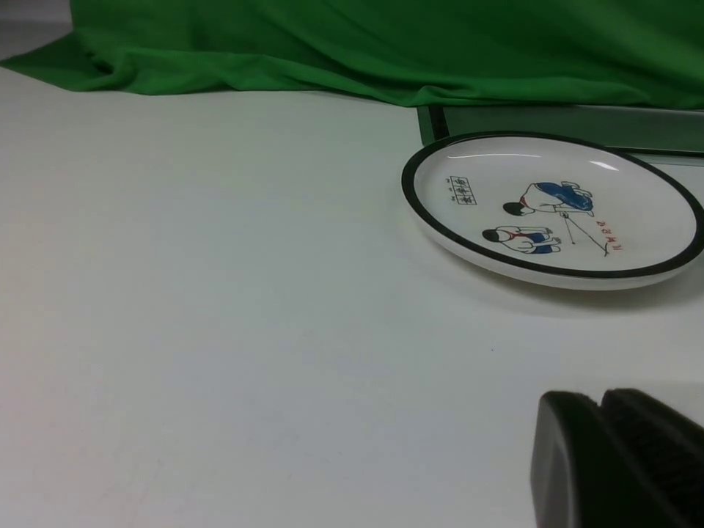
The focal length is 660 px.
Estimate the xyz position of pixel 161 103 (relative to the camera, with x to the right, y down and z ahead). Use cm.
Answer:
(-17.0, -14.4, 59.2)

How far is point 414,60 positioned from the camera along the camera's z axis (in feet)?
2.005

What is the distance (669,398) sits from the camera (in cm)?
32.2

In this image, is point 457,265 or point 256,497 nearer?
point 256,497

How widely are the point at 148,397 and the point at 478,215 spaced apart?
24.5cm

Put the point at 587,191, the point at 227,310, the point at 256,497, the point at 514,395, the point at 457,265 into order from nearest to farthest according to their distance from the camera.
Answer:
the point at 256,497 < the point at 514,395 < the point at 227,310 < the point at 457,265 < the point at 587,191

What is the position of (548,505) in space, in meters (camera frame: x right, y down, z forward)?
(0.032, 0.039, 0.108)

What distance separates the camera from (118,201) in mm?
448

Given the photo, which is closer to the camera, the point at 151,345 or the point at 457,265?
the point at 151,345

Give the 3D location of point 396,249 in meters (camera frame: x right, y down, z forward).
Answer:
(0.028, -0.009, 0.419)

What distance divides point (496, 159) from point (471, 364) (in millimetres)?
216

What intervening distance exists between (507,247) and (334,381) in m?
0.156

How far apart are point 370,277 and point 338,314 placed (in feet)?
0.133

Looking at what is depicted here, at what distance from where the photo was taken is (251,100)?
2.003 feet

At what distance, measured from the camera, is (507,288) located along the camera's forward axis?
39.0 cm

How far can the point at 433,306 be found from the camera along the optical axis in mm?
373

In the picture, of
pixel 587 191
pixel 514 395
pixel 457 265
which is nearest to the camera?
pixel 514 395

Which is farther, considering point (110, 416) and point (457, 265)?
point (457, 265)

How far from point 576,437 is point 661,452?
0.011 m

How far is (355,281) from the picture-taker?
0.387 meters

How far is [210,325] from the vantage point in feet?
1.144

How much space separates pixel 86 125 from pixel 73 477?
356 mm

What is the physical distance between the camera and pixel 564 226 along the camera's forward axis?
0.438 meters
